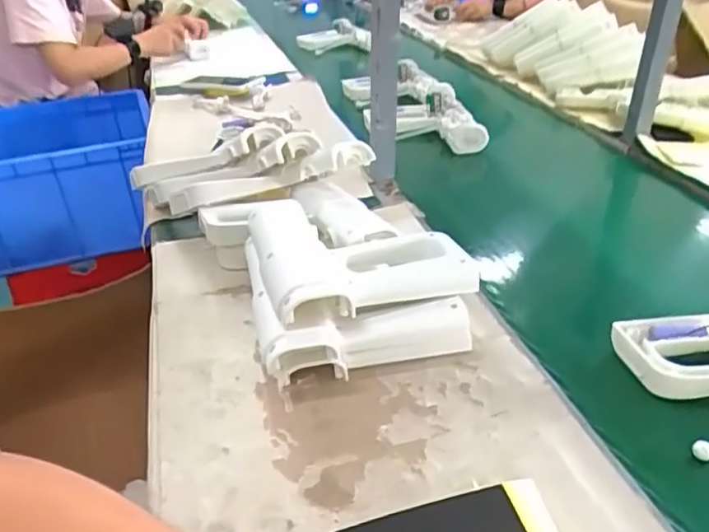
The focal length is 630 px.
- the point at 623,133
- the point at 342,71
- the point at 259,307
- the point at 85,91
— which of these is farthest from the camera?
the point at 342,71

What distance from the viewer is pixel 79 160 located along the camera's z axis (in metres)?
1.219

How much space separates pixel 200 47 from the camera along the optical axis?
5.353ft

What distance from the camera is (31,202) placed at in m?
1.245

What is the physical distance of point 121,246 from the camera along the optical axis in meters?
1.316

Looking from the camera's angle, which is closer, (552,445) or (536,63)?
(552,445)

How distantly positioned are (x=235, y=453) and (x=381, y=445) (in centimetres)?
11.6

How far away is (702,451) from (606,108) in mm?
792

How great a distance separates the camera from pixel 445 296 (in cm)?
56.6

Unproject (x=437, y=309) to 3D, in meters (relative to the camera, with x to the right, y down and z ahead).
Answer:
(0.074, 0.038, 0.563)

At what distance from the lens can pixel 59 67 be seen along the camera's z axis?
148.6 cm

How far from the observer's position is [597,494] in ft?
1.493

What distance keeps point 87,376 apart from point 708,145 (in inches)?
45.17

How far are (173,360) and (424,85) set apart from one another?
2.771ft

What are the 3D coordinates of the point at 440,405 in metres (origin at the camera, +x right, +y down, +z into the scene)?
(0.072, 0.117, 0.533)

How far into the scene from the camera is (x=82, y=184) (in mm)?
1250

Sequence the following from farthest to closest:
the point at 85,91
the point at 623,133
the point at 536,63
the point at 85,91 > the point at 536,63 > the point at 623,133

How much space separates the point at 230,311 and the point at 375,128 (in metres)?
0.361

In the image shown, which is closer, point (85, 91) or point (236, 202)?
point (236, 202)

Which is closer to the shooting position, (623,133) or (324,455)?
(324,455)

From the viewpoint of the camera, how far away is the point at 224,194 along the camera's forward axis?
2.491 feet

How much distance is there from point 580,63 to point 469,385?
3.131 ft

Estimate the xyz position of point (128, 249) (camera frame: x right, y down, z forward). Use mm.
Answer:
(-470, -35, 1316)
